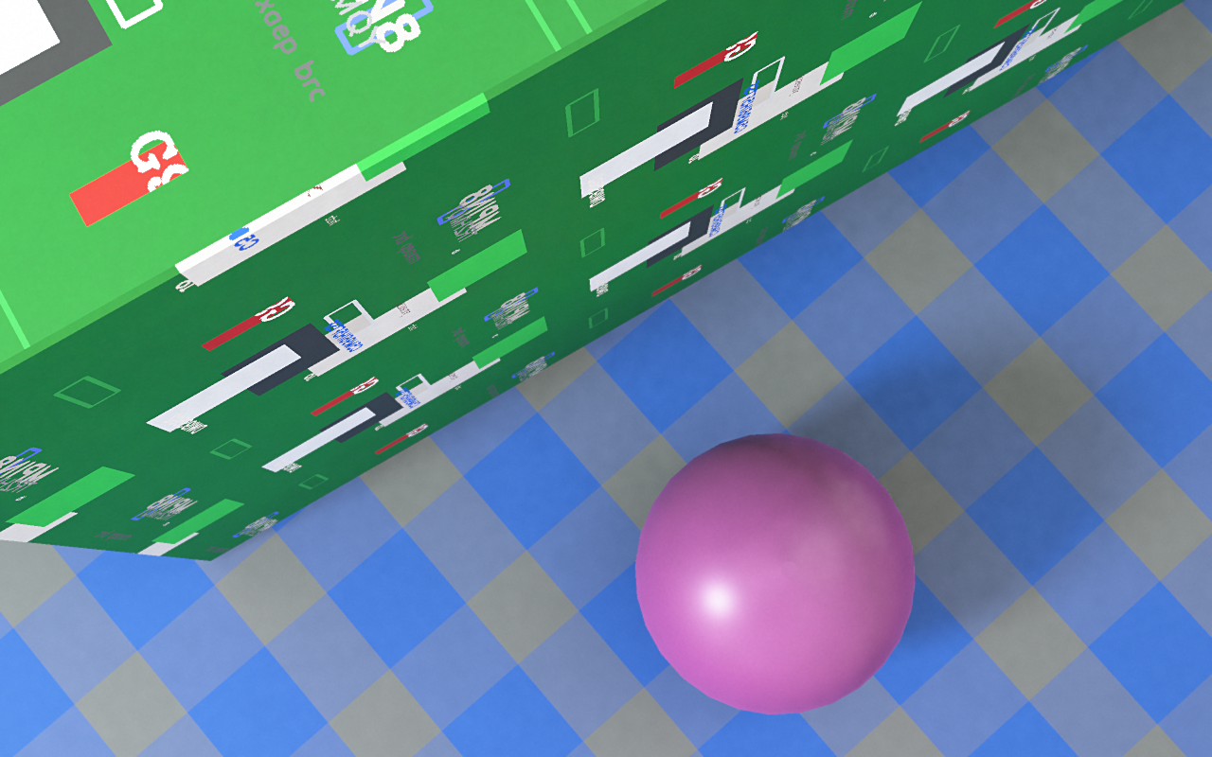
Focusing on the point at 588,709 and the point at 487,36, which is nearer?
the point at 487,36

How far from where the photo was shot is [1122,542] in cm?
34.3

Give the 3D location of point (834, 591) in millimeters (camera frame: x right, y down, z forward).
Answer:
(43, 40, 287)

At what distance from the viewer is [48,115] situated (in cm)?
16.7

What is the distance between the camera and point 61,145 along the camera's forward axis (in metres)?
0.166

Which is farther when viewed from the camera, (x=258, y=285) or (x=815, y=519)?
(x=815, y=519)

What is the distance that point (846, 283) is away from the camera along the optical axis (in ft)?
1.154

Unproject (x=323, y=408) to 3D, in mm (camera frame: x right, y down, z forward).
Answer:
(-48, 5, 263)

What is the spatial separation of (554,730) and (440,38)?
0.205 metres

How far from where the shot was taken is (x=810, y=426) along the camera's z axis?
347mm

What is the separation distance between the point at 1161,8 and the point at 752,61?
184 mm

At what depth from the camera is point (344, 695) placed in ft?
1.113

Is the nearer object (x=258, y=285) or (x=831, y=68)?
(x=258, y=285)

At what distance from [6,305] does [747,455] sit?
0.167 metres

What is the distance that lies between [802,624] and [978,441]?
0.270 feet

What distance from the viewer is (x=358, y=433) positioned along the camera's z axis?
11.81 inches

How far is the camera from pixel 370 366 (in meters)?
0.253

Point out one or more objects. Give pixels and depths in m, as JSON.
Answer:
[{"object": "ball", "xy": [775, 573], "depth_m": 0.286}]
